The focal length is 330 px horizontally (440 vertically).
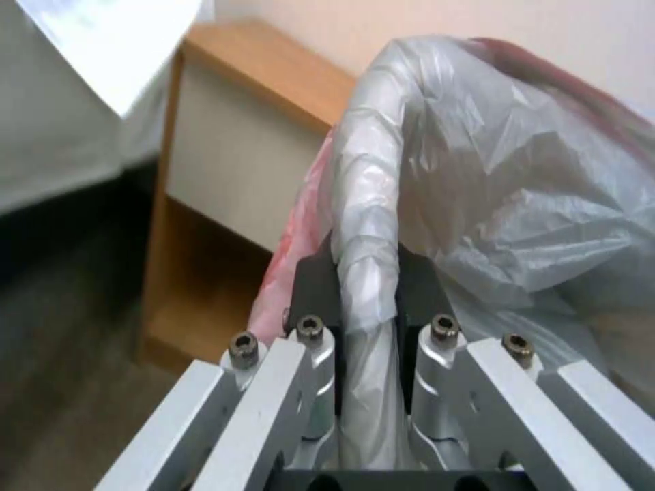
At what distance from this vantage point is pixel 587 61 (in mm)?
613

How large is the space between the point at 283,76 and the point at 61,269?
1.683 ft

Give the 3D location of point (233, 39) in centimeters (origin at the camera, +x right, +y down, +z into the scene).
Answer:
(-13.2, -21.5, 46.2)

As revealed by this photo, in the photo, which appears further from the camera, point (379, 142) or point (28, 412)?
point (28, 412)

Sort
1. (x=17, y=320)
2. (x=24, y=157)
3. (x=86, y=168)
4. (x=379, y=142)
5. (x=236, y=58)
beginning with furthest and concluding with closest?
(x=17, y=320) → (x=236, y=58) → (x=86, y=168) → (x=24, y=157) → (x=379, y=142)

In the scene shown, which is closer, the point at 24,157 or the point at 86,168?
the point at 24,157

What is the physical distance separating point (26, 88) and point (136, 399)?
426 millimetres

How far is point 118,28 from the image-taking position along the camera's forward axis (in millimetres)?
161

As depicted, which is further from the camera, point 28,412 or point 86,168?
point 28,412

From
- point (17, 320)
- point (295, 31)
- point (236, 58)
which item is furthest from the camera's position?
point (295, 31)

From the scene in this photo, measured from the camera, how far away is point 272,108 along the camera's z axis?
0.392 metres

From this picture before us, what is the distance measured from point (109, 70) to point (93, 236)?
0.664m

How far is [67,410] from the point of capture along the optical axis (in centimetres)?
48.6

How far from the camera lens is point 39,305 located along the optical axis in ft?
1.842

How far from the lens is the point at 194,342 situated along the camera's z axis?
0.588m

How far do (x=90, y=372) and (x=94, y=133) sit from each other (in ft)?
1.236

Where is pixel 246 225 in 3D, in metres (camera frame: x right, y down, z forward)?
(-0.110, -0.021, 0.453)

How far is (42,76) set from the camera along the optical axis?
9.13 inches

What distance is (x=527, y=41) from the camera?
61.6 centimetres

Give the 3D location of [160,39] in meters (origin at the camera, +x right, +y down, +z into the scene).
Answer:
(-0.087, -0.081, 0.173)

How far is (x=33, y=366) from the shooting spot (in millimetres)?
502

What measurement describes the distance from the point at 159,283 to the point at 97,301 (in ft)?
0.579

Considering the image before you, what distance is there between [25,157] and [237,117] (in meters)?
0.204
